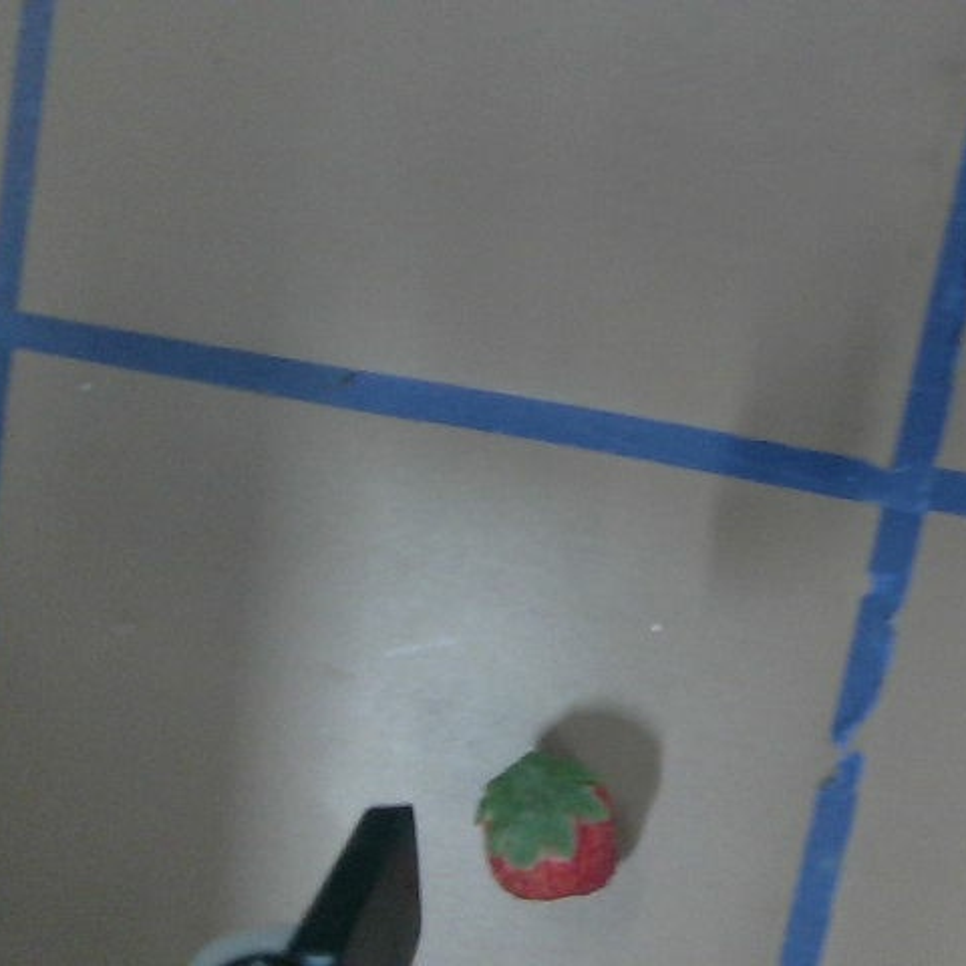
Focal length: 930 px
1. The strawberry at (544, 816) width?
30 mm
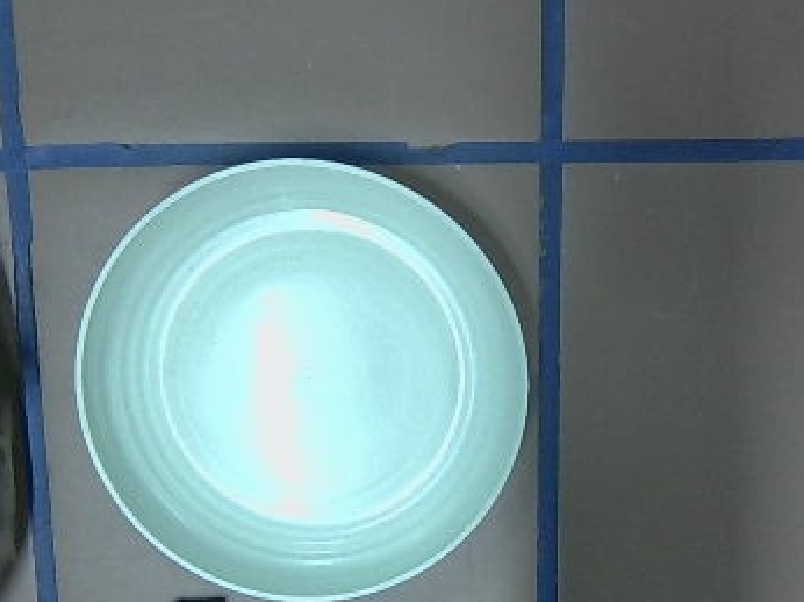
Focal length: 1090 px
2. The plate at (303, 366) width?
198 mm
